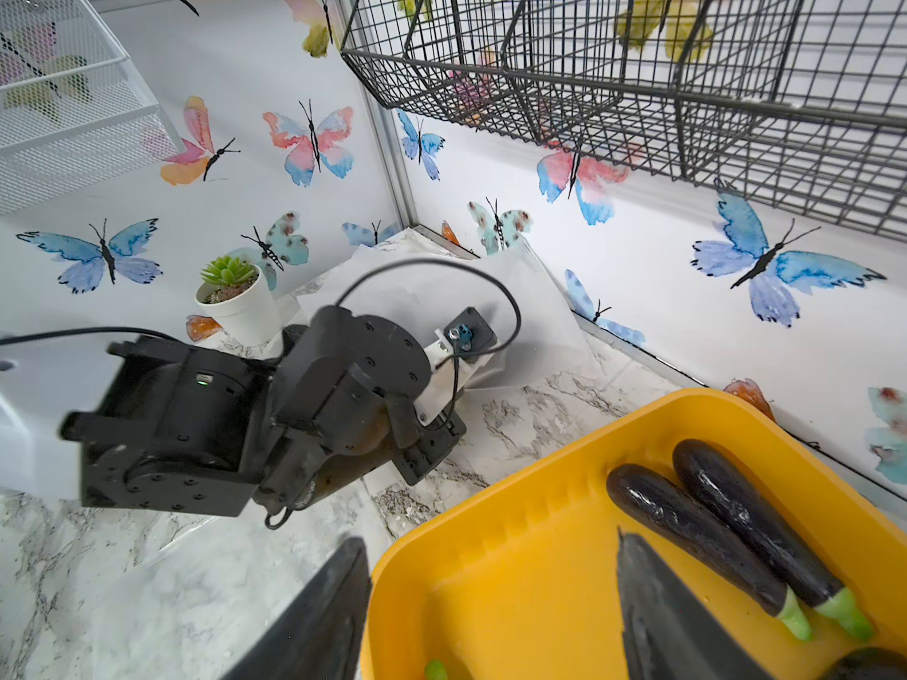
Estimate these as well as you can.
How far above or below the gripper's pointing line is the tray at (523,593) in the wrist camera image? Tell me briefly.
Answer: A correction of 9.1 in down.
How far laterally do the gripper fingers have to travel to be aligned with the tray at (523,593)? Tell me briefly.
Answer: 1.3 in to the right, approximately.
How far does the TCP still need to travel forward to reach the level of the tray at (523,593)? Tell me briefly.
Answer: Something like 5.4 in.
